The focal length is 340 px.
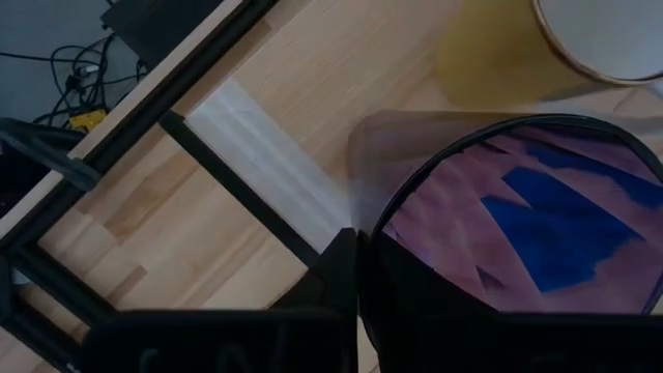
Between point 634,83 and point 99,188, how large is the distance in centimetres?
45.3

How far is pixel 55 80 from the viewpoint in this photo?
3.652 feet

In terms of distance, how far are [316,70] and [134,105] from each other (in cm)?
23.1

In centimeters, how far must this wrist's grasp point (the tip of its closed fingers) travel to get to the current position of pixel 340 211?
14.1

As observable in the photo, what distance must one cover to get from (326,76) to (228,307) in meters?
0.290

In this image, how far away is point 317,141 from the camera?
24.8 cm

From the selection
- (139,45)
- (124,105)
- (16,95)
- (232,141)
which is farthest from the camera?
(16,95)

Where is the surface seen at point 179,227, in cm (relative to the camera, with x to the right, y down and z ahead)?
(-17.6, 4.3, 38.1)

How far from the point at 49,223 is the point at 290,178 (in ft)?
0.984

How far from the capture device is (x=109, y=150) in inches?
14.13

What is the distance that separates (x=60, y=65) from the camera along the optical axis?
1.113 metres

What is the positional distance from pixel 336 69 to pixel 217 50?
0.192m

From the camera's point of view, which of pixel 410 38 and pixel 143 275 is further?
pixel 143 275

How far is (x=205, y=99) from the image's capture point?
0.238 m

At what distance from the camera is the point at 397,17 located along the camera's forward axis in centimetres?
24.7

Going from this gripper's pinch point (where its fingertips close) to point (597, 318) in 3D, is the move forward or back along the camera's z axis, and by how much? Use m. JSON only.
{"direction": "back", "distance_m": 0.075}

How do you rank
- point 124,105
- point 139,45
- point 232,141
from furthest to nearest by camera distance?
1. point 139,45
2. point 124,105
3. point 232,141

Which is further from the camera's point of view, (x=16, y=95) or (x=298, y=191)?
(x=16, y=95)

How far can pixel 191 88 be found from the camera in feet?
1.227

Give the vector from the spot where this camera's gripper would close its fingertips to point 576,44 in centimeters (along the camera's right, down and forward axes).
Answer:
(9.4, -8.2, 3.2)

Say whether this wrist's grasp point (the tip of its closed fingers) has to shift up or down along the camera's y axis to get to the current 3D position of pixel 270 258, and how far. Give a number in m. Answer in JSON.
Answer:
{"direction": "down", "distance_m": 0.061}

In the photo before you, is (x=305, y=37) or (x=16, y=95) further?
(x=16, y=95)

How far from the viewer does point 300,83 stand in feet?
0.802

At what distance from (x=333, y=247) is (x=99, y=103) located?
1.347 meters

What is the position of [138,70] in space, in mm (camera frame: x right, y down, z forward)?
(-678, -413, 1152)

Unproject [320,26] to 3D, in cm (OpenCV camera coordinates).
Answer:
(-1.0, -11.9, 24.3)

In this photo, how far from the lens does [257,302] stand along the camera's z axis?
396 millimetres
